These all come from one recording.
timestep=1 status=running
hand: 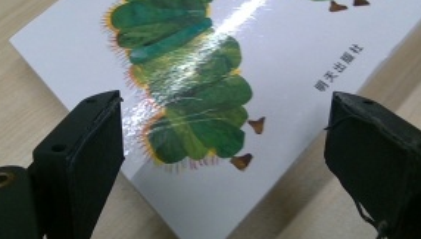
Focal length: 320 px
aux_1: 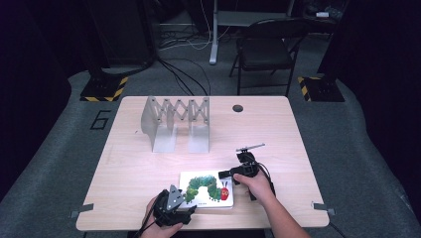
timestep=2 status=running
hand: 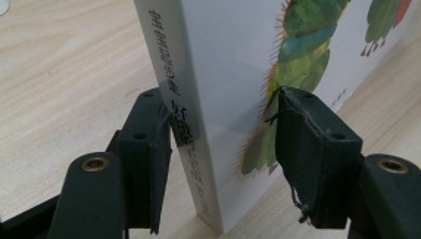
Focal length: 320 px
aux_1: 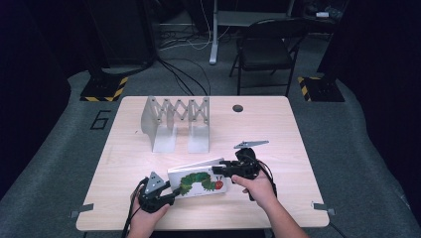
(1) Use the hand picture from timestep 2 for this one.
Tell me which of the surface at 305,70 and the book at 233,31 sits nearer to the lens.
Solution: The book at 233,31
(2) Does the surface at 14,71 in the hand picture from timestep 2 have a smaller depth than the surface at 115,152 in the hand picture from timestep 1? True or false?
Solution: False
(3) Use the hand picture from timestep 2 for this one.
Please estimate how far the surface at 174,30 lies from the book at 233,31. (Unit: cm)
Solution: Approx. 1.5 cm
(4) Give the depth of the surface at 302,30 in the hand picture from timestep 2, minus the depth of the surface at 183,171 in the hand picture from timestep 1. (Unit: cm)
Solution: -2.2 cm
